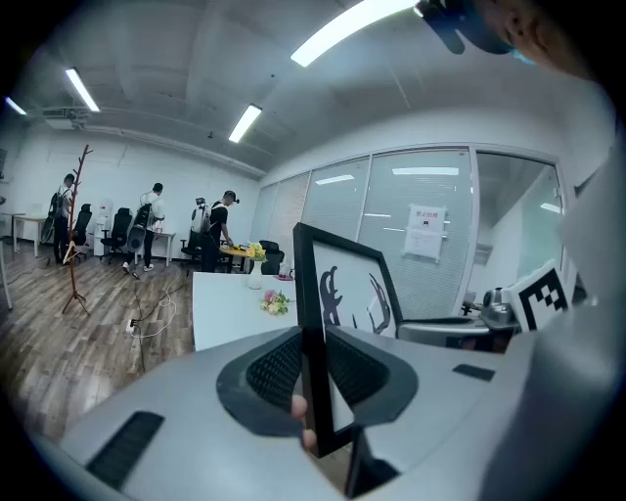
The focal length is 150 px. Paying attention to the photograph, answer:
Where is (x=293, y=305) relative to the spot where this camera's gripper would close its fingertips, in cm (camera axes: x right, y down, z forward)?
(-12.2, 28.2, 76.7)

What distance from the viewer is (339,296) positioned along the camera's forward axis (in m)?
0.138

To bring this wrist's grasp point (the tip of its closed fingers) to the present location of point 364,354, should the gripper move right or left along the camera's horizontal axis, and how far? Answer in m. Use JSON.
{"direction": "right", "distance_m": 0.020}

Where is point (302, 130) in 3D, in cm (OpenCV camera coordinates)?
(-22.1, -279.5, 283.4)

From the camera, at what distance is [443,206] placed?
1.012 meters

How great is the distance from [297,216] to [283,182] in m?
1.208

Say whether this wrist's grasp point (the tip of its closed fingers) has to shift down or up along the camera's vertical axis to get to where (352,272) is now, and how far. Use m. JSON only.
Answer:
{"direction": "up", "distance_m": 0.030}

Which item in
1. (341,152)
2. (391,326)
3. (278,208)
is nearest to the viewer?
(391,326)

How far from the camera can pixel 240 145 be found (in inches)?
125.74

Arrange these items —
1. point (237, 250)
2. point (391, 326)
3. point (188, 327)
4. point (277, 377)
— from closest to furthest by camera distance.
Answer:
point (277, 377) < point (391, 326) < point (188, 327) < point (237, 250)

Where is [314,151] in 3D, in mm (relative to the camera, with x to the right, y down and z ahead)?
(40, -1873, 2433)

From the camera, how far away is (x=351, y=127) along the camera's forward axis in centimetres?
184.3

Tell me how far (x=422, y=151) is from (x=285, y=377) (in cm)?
193.4

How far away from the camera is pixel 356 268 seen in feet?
0.544

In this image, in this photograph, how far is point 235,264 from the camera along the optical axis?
392.6cm

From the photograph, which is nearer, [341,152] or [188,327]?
[188,327]

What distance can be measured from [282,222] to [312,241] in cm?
290.5

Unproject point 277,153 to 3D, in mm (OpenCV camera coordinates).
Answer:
(-977, -2756, 3612)

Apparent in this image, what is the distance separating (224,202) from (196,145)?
2208mm

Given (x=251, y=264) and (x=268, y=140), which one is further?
(x=268, y=140)

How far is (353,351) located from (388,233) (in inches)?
59.81

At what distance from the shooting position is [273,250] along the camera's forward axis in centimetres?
220.9

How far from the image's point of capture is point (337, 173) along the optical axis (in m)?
1.964

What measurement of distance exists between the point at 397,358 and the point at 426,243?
4.703ft

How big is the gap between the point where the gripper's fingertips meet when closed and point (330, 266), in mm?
51

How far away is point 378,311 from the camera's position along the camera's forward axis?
15.4 centimetres
